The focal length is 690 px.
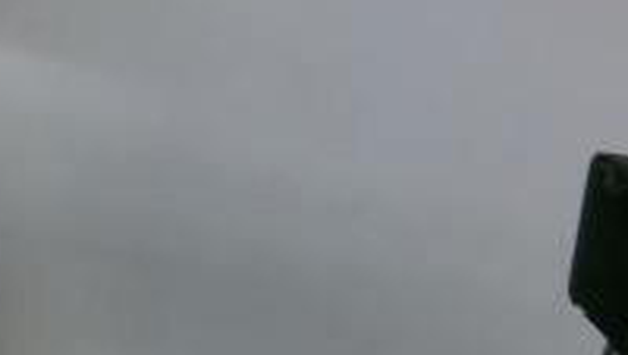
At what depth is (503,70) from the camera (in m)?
0.30

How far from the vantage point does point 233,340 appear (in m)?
0.29

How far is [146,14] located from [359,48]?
0.287 ft

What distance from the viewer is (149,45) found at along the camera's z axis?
0.26 metres

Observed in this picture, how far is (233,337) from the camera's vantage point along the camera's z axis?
0.29 meters

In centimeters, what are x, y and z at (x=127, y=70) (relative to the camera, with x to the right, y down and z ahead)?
(-7.4, -4.2, 26.2)

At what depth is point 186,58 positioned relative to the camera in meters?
0.27

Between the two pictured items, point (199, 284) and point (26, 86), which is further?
point (199, 284)

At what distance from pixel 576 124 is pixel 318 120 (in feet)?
0.37

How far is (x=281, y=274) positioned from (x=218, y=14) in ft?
0.37

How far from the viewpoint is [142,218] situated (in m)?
0.28

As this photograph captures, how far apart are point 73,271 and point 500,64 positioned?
0.20 meters

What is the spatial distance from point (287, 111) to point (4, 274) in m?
0.13

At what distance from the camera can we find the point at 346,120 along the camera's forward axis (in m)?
0.29

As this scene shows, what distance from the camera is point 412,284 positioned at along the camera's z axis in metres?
0.31

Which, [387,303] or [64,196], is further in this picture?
[387,303]

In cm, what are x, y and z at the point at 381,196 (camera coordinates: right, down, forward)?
(2.7, 0.8, 29.6)

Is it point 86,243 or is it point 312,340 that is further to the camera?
point 312,340

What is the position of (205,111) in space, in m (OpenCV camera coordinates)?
(-0.044, -0.027, 0.272)

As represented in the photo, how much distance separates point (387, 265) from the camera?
303 mm

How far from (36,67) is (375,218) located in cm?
15.3
